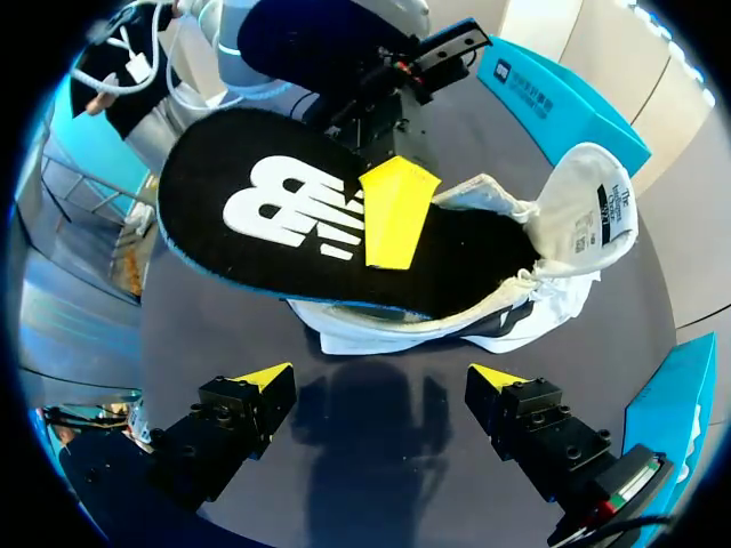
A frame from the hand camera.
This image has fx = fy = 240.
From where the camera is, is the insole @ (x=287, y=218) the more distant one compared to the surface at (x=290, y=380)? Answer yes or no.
no
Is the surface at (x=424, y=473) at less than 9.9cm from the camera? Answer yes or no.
no
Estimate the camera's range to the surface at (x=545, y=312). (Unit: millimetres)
164mm
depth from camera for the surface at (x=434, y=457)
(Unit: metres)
0.169m
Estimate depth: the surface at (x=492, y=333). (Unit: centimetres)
16.8cm
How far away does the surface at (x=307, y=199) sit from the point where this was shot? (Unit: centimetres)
7.0cm
